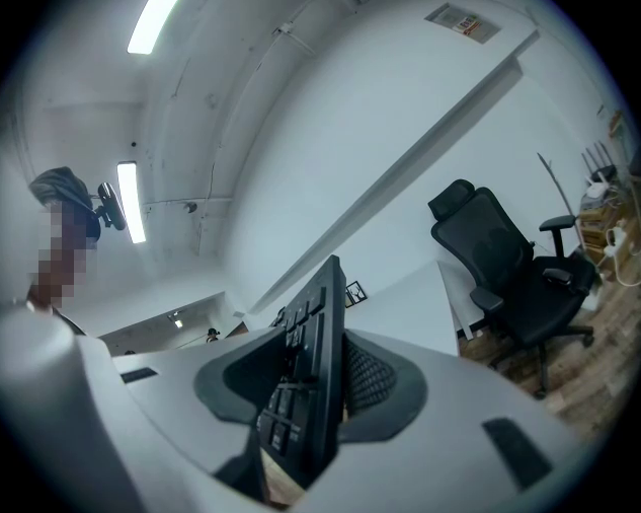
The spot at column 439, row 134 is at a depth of 33.6 cm.
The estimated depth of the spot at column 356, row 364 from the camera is 7.7 cm.
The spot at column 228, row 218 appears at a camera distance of 125.8 cm.
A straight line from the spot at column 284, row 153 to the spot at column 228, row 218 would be 85.2 cm long.
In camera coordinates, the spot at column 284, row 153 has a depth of 74.7 cm.
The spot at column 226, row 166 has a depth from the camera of 82.7 cm.
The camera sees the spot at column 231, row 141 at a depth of 69.8 cm.
